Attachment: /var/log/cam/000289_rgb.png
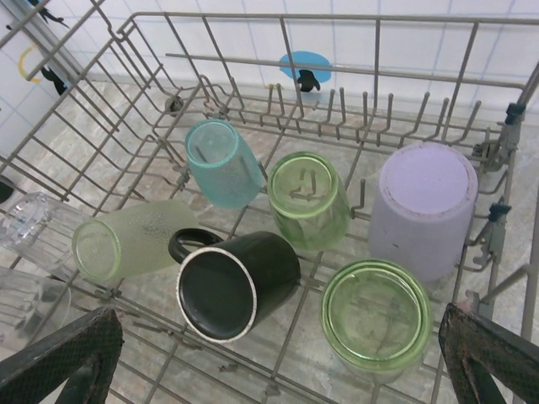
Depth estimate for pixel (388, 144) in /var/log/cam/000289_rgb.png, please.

43.0 cm

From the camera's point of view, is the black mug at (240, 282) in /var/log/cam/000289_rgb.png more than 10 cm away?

yes

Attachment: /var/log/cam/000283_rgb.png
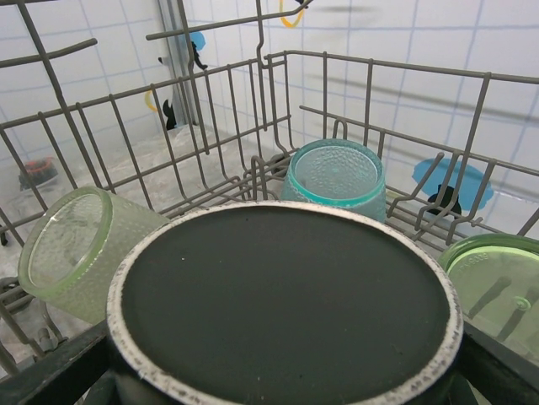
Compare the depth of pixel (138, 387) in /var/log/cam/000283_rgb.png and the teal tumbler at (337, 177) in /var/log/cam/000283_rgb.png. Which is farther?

the teal tumbler at (337, 177) in /var/log/cam/000283_rgb.png

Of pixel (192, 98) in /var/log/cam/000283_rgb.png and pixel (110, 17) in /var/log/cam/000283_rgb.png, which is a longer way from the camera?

pixel (192, 98) in /var/log/cam/000283_rgb.png

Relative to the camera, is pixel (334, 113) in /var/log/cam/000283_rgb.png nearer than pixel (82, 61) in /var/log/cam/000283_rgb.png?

yes

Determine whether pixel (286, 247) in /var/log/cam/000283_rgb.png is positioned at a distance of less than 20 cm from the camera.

yes

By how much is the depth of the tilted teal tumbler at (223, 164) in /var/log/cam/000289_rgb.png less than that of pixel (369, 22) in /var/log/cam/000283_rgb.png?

5.8 cm

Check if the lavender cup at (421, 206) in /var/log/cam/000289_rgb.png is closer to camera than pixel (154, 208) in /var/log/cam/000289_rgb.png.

yes

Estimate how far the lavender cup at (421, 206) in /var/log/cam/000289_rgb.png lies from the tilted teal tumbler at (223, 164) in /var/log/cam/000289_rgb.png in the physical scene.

18.3 cm

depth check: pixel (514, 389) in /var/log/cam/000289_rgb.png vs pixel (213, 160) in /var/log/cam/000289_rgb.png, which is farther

pixel (213, 160) in /var/log/cam/000289_rgb.png

